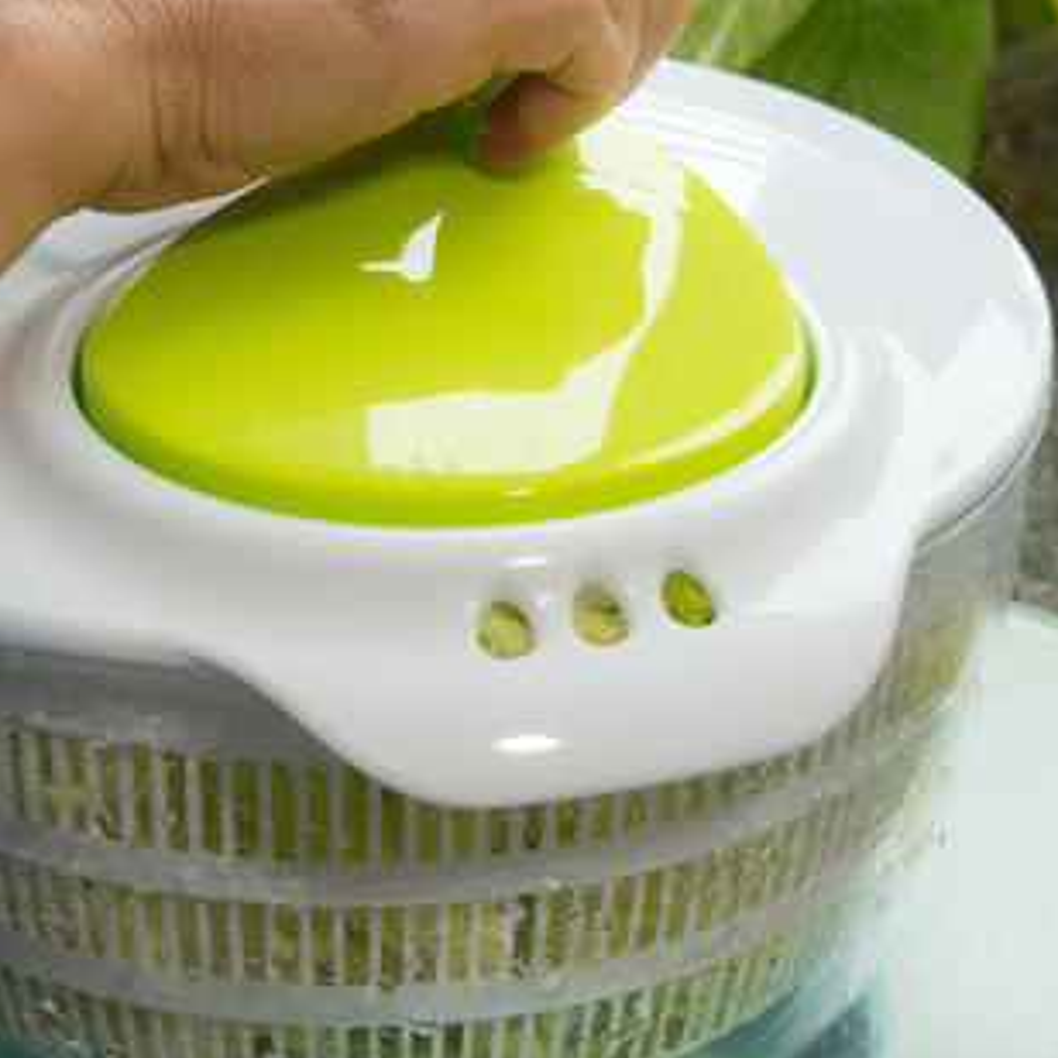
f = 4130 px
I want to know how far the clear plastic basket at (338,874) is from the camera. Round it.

Roughly 31 inches.

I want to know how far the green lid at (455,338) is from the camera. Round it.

Roughly 32 inches.

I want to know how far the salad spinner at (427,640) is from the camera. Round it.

Roughly 30 inches.

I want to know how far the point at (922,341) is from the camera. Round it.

Roughly 33 inches.

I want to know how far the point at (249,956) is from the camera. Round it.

Roughly 31 inches.

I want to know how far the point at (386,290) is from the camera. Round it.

Roughly 32 inches.

